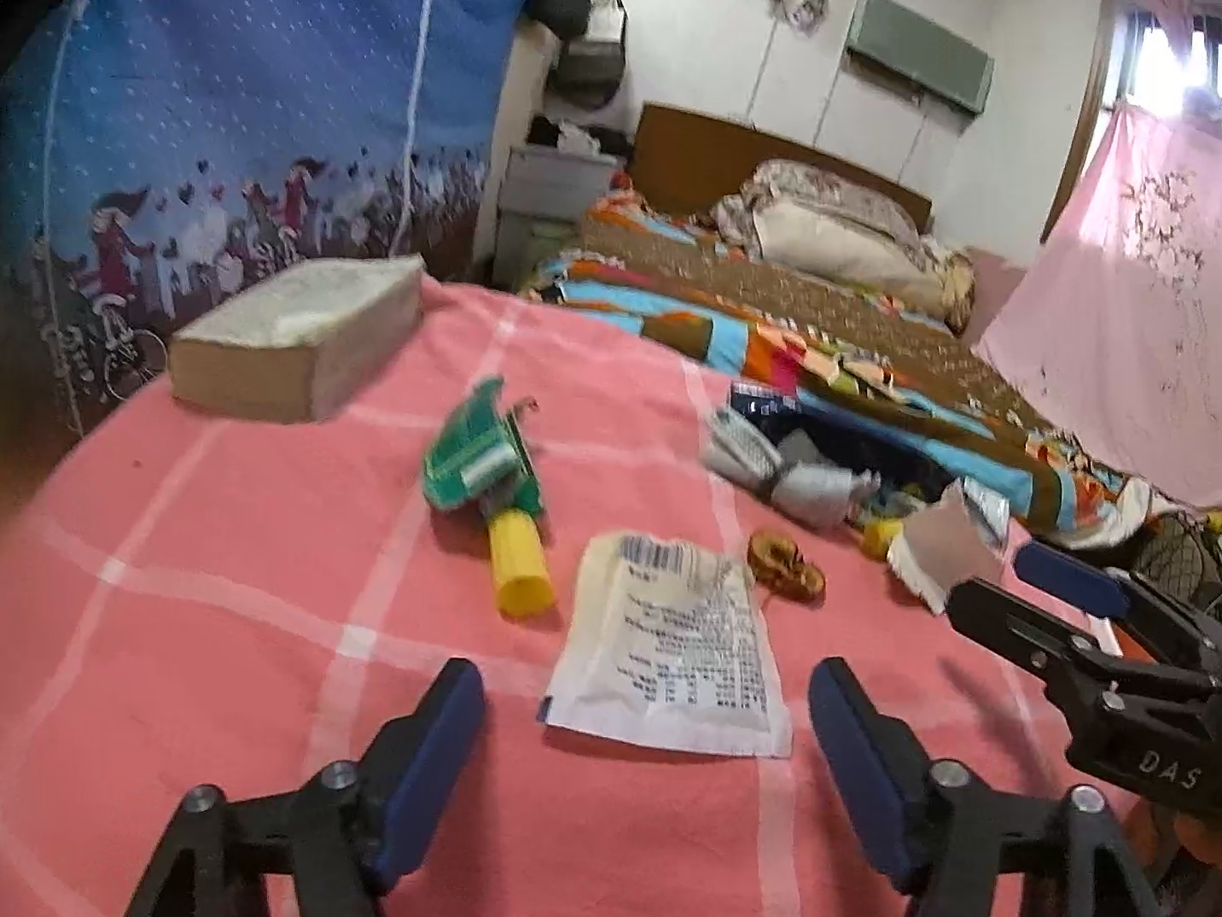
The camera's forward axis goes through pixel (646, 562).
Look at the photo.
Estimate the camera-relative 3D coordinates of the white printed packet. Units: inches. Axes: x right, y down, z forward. (0.3, 1.2, 5.3)
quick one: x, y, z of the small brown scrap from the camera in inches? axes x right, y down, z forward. (1.9, 0.4, 6.7)
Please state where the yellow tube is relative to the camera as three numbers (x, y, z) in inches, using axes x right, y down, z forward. (-1.2, 0.3, 5.3)
